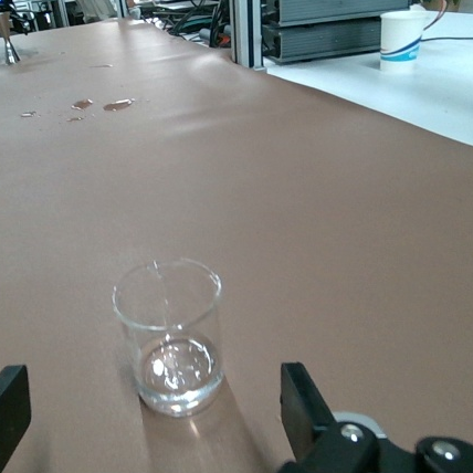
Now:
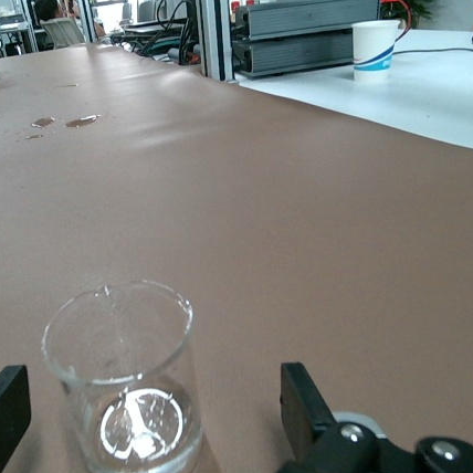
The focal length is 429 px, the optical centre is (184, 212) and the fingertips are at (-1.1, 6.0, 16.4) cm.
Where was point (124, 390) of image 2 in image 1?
[165, 341]
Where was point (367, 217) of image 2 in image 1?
[375, 211]
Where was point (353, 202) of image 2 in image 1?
[363, 196]
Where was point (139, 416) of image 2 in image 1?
[175, 360]
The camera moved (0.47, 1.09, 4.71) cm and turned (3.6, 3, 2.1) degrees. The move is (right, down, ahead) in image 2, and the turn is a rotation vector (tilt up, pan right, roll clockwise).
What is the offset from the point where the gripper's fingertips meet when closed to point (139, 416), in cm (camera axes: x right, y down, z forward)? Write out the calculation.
Match in image 1: (175, 360)
Lens distortion: small
With the camera's turn undone = (175, 360) rotated by (-3.6, -3, -2.1) degrees = (158, 392)
Disparity in y = 392 - 416 = -24 px
Pixels from centre = 392 - 212 = 180 px
Depth = (focal length · move down - pixels from centre · move ahead) / disparity = (429 · 1.09 - 180 · 4.71) / (-24) = (467.61 - 847.8) / (-24) = -380.19 / (-24) = 15.8 cm
Right of the camera = (x - centre x) · depth / focal length = (139 - 184) · 15.8 / 429 = -1.7 cm
Down from the camera = (y - centre y) · depth / focal length = (416 - 212) · 15.8 / 429 = 7.5 cm
From the fingertips = (right, down, depth) - fingertips = (-1.7, 7.5, 15.8) - (-1.1, 6.0, 16.4) = (-0.6, 1.5, -0.6) cm
Would the fingertips close on that exact spot? maybe
